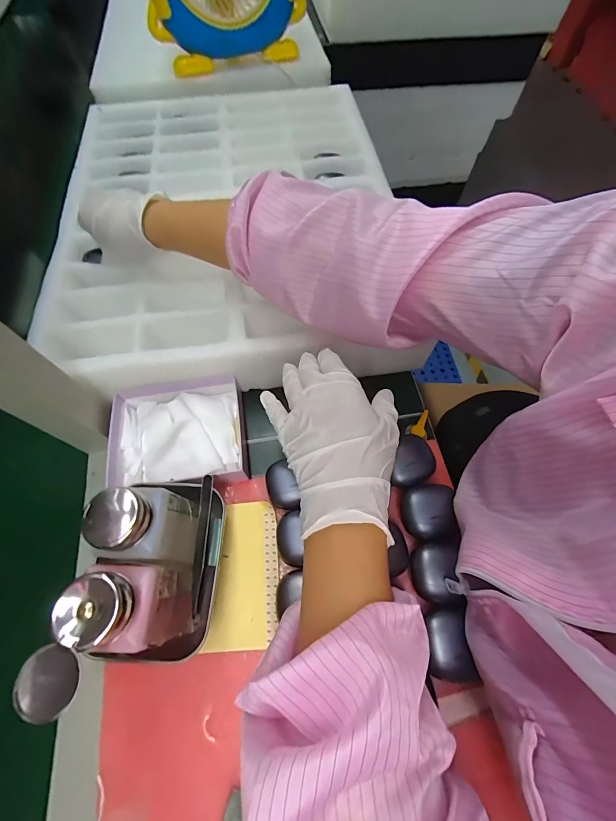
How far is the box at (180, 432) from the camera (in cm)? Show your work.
Edge pixels: (108, 434), (245, 433)
True span across the view ≈ 14.9 cm
Apparent span = sqrt((245 - 108)^2 + (434 - 433)^2) = 137 px
Focal length ≈ 340 px
Distance from the camera = focal length * true span / apparent span = 340 * 14.9 / 137 = 37.0 cm
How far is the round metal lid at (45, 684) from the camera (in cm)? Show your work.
Edge pixels: (45, 645), (45, 725)
True span across the view ≈ 4.1 cm
Apparent span = 725 - 645 = 80 px
Distance from the camera = focal length * true span / apparent span = 340 * 4.1 / 80 = 17.4 cm
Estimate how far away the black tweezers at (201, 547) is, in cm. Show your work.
Edge pixels: (207, 475), (193, 620)
True span across the view ≈ 12.9 cm
Apparent span = sqrt((207 - 193)^2 + (620 - 475)^2) = 146 px
Distance from the camera = focal length * true span / apparent span = 340 * 12.9 / 146 = 30.0 cm
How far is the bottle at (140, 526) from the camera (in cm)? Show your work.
Edge pixels: (81, 526), (197, 526)
True span across the view ≈ 9.0 cm
Apparent span = 197 - 81 = 116 px
Distance from the camera = focal length * true span / apparent span = 340 * 9.0 / 116 = 26.4 cm
